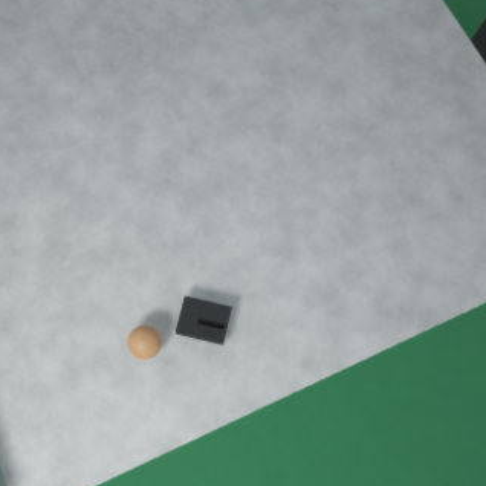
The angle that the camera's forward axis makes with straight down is 20 degrees.
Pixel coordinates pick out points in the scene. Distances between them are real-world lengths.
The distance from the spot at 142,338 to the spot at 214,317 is 141 millimeters.
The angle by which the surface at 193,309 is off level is 0 degrees.
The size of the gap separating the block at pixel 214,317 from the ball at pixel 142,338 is 28 millimeters.
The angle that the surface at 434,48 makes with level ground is 0 degrees.
